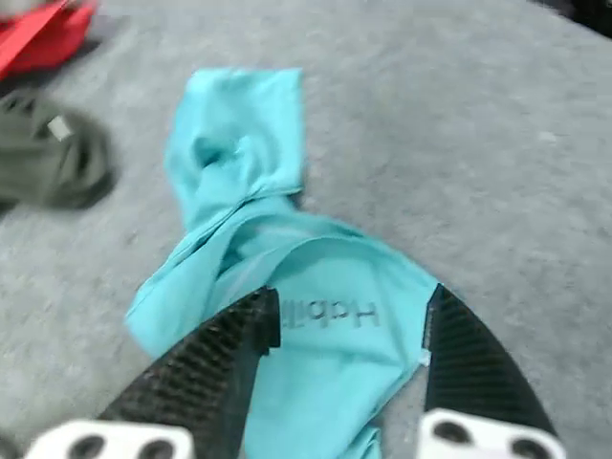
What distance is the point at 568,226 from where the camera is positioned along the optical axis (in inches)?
12.66

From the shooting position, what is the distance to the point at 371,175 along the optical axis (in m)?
0.34

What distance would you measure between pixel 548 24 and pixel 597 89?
65mm

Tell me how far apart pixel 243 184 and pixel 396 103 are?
137 mm

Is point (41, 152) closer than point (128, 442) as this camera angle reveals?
No

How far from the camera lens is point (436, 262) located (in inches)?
12.67

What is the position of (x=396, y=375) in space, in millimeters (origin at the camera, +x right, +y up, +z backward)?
(66, -105, -301)

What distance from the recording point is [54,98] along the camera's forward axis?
36.1 cm

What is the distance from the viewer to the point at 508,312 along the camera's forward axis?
12.33 inches

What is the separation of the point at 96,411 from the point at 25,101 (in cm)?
23.5

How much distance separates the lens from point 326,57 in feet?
1.17

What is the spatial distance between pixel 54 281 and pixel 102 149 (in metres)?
0.11

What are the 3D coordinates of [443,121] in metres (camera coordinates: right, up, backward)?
(0.112, 0.079, -0.341)

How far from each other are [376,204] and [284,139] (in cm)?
9.0

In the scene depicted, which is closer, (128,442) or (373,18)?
(128,442)

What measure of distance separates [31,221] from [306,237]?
22.0 centimetres

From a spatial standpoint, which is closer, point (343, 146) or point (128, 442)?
point (128, 442)

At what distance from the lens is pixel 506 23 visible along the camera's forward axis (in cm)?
35.3

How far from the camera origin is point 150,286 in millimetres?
314

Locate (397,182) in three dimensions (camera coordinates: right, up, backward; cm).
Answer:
(7.5, 3.1, -33.5)

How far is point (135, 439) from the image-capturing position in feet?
0.24
